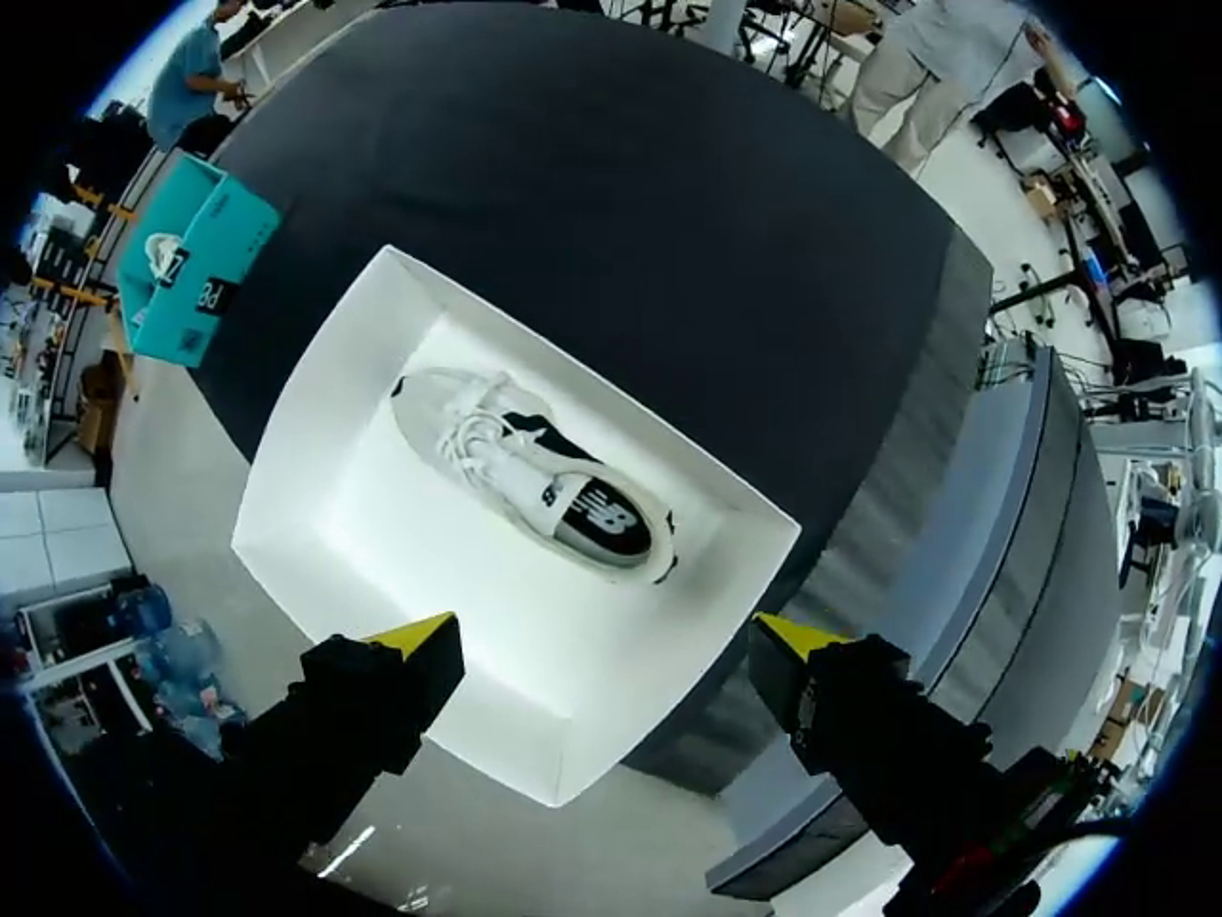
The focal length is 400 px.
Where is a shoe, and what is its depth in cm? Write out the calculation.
Pixel: (472, 425)
Edges: (505, 516), (562, 438)
Apparent size = √((562 − 505)² + (516 − 438)²) = 97 px
True size ≈ 7.7 cm
Distance from the camera = focal length × true size / apparent size = 400 × 7.7 / 97 = 31.8 cm
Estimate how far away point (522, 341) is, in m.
0.289
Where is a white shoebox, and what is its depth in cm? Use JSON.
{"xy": [354, 533], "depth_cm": 38.2}
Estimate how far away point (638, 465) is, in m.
0.390
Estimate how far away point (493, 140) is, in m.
0.388
